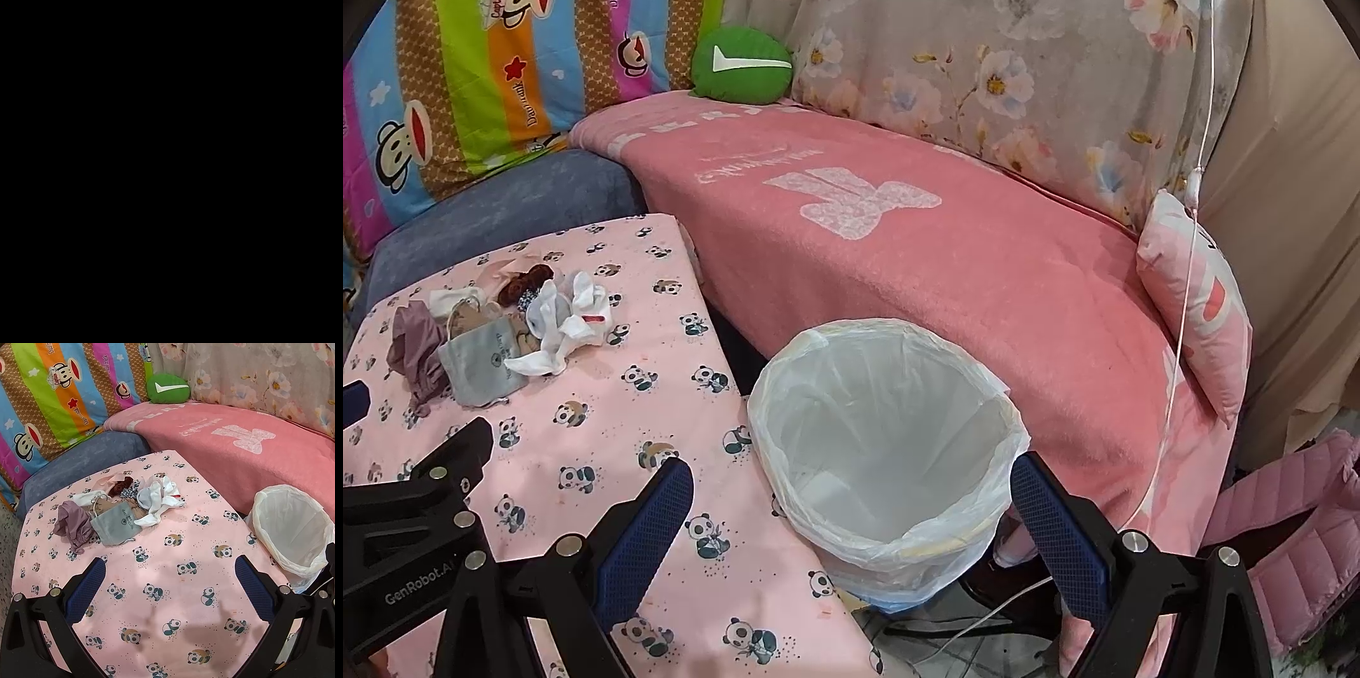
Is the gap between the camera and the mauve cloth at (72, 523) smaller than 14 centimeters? no
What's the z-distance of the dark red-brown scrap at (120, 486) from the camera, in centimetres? 40.6
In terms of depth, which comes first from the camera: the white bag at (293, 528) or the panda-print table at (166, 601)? panda-print table
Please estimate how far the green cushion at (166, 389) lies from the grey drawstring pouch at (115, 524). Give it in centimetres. 116.4
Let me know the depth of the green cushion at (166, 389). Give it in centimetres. 96.2
